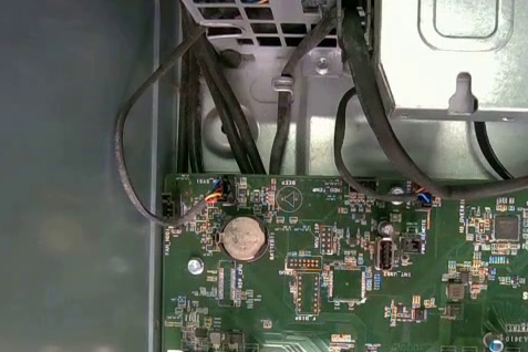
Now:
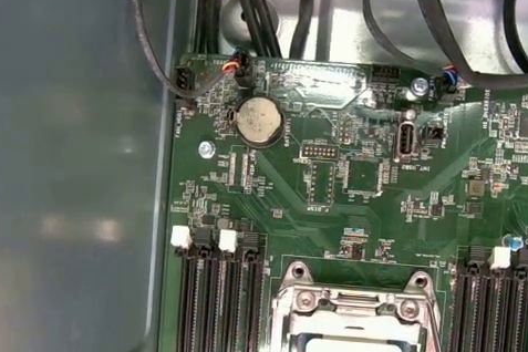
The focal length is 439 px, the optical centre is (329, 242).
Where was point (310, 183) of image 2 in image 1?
[296, 293]
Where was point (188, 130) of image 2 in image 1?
[177, 247]
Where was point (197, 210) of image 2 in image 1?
[190, 324]
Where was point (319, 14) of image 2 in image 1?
[297, 121]
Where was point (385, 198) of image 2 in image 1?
[369, 305]
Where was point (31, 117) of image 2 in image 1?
[26, 320]
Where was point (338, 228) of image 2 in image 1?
[325, 335]
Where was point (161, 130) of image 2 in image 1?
[150, 252]
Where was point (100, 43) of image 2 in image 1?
[86, 212]
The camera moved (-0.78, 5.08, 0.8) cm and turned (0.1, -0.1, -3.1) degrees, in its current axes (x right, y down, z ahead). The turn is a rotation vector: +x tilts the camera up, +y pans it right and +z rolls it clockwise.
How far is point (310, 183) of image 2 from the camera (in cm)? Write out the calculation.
Match in image 1: (296, 293)
Lens distortion: small
Without the rotation = (296, 293) rotated by (-0.1, 0.1, 3.1) degrees = (294, 292)
Parallax in y = 292 - 183 = 109 px
Pixels from centre = 292 - 242 = 50 px
Depth = (focal length * move down - pixels from centre * move ahead) / parallax = (439 * 5.08 - 50 * 0.8) / 109 = (2230.12 - 40) / 109 = 2190.12 / 109 = 20.1 cm
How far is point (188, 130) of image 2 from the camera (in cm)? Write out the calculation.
Match in image 1: (177, 247)
Lens distortion: small
Without the rotation = (177, 247) rotated by (-0.1, 0.1, 3.1) degrees = (178, 240)
Parallax in y = 240 - 130 = 110 px
Pixels from centre = 240 - 242 = -2 px
Depth = (focal length * move down - pixels from centre * move ahead) / parallax = (439 * 5.08 - (-2) * 0.8) / 110 = (2230.12 - (-1.6)) / 110 = 2231.72 / 110 = 20.3 cm
